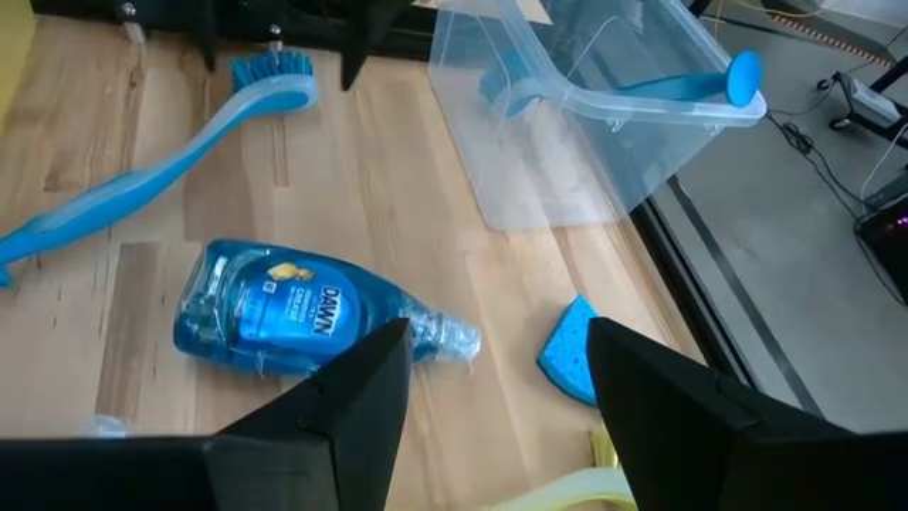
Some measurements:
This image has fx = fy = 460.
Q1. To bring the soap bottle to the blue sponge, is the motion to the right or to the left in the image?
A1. right

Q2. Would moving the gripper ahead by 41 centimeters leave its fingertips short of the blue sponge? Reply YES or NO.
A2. NO.

